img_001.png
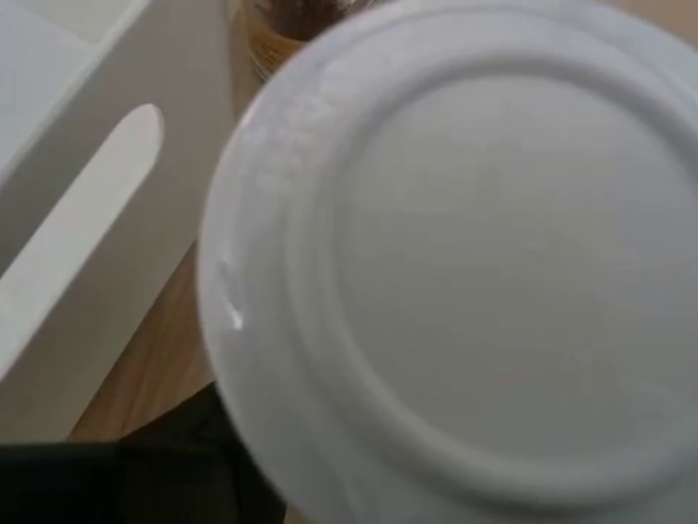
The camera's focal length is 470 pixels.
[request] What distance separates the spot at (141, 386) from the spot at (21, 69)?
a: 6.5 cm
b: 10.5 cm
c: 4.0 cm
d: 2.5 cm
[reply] b
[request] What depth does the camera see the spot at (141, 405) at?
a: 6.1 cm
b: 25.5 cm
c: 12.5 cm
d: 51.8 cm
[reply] c
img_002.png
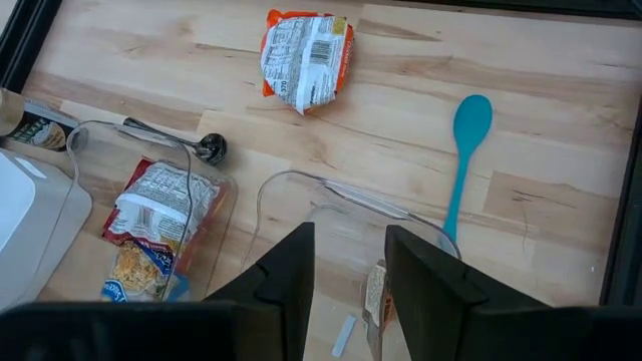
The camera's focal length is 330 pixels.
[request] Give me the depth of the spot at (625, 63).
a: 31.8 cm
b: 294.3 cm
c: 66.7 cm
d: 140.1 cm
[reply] a
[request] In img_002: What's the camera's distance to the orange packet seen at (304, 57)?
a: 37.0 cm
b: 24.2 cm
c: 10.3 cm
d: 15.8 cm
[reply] a
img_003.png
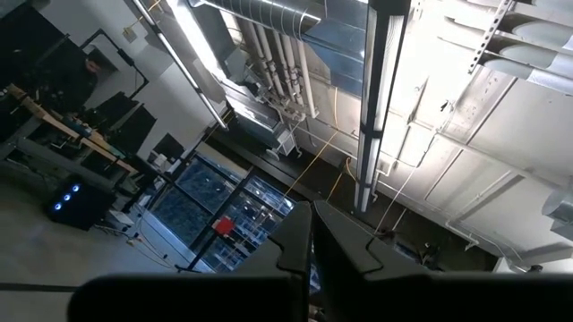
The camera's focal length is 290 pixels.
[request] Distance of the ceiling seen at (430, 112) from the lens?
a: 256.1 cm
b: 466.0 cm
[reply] a
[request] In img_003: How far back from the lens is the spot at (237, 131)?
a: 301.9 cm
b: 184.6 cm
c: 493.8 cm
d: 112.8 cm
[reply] c
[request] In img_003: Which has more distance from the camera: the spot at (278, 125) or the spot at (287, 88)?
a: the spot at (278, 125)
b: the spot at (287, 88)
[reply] a
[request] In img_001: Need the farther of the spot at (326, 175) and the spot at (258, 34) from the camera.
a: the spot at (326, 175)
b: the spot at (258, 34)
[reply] b
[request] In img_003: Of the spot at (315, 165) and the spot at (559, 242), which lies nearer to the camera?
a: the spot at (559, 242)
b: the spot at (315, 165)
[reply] a
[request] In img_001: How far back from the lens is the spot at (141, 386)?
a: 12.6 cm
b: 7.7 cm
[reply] a
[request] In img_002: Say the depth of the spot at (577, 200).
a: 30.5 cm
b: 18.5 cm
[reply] a
